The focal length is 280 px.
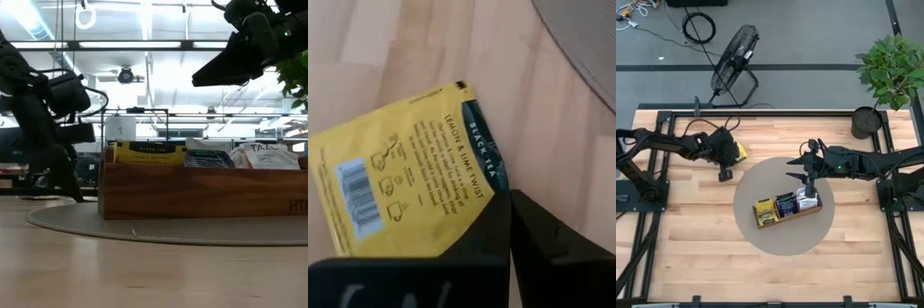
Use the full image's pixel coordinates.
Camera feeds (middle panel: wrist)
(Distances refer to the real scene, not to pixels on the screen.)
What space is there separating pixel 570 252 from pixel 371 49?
116 millimetres

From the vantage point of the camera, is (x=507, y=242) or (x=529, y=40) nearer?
(x=507, y=242)

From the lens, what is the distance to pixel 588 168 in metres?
0.105

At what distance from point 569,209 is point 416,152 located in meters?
0.063

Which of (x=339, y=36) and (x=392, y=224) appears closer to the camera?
(x=392, y=224)

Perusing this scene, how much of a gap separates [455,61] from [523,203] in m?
0.069

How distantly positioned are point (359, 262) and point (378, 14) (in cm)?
12.6

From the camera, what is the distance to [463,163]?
4.26 inches

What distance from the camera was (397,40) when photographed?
0.127m

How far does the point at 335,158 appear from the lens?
0.370 feet

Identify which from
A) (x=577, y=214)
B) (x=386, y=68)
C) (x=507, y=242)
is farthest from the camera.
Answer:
(x=386, y=68)

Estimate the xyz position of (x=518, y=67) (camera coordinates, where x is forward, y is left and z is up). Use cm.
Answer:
(11.7, -2.4, 3.7)

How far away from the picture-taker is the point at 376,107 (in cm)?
12.2

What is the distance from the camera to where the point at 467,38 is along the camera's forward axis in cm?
12.2

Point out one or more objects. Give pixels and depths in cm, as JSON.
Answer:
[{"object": "yellow tea sachet", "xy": [401, 174], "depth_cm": 10.9}]

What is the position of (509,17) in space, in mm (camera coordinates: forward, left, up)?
(121, -21, 61)

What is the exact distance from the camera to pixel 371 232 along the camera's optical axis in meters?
0.106

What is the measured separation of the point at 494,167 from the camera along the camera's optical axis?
107 mm
